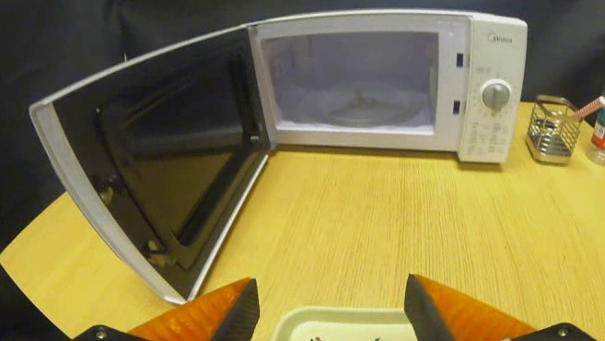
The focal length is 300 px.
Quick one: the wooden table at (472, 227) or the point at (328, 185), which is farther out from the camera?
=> the point at (328, 185)
